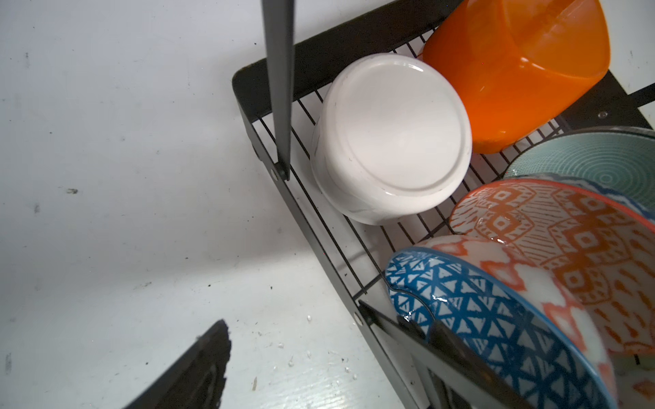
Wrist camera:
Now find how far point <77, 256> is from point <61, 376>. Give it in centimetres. 7.3 centimeters
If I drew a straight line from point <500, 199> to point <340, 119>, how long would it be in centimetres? 12.6 centimeters
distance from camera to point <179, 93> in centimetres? 20.1 centimeters
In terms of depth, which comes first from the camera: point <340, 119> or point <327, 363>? point <340, 119>
